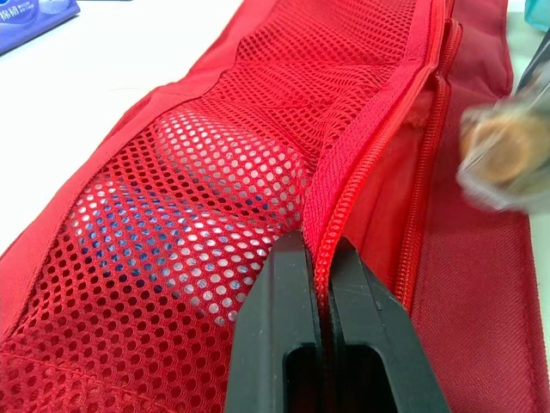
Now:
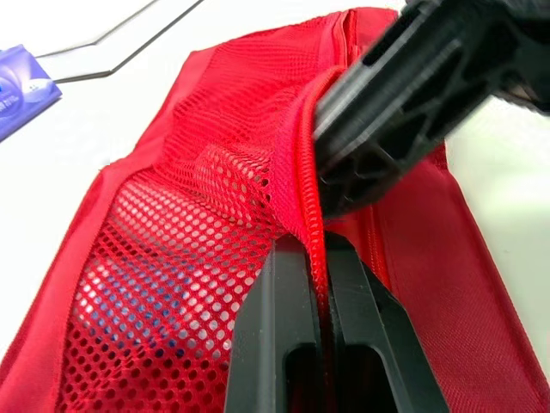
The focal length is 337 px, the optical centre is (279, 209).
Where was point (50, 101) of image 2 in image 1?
[66, 16]
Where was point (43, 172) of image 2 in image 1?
[61, 87]
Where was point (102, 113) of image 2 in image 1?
[126, 36]
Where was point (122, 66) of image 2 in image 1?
out of view
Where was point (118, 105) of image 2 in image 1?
[144, 31]
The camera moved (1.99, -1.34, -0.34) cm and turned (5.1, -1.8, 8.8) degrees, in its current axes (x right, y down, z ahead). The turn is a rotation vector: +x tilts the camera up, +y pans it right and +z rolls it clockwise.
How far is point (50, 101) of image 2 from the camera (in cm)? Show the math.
Match in image 1: (66, 16)
Lens distortion: too large to triangulate
Depth by eye ~ 36.5 cm
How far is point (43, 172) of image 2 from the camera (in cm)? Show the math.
Match in image 1: (61, 87)
Lens distortion: too large to triangulate
Depth by eye ~ 24.7 cm
